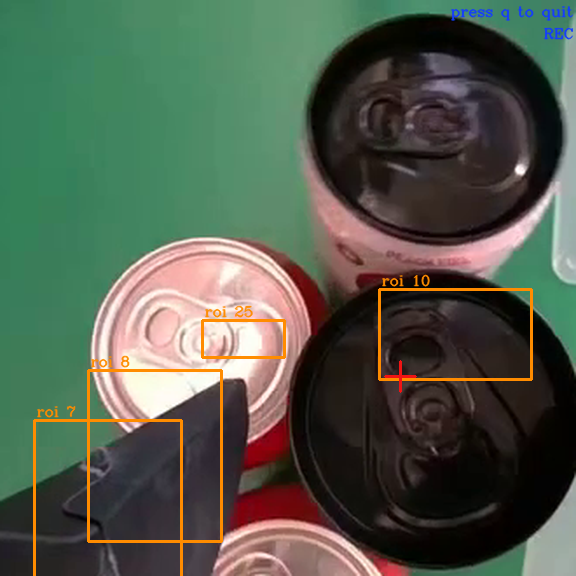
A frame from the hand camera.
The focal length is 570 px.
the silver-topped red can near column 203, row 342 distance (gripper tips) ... 56mm
